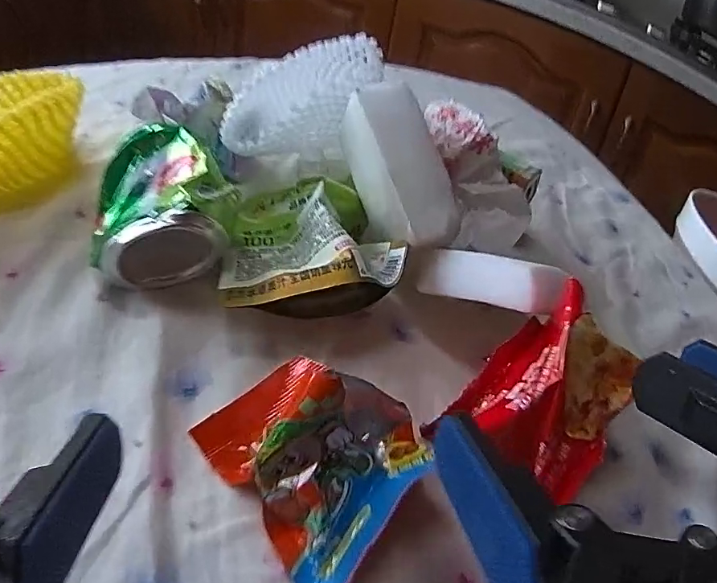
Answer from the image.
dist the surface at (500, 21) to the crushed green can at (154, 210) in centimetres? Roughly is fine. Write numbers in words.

eighty-one centimetres

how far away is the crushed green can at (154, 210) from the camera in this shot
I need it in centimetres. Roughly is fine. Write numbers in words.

nineteen centimetres

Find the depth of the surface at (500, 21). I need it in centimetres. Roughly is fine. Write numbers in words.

seventy-seven centimetres

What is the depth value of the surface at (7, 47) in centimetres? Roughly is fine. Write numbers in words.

ninety-two centimetres

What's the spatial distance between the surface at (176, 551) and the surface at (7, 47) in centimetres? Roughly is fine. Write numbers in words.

one hundred thirty-five centimetres

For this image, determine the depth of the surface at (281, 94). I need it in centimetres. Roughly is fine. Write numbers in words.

twenty-three centimetres

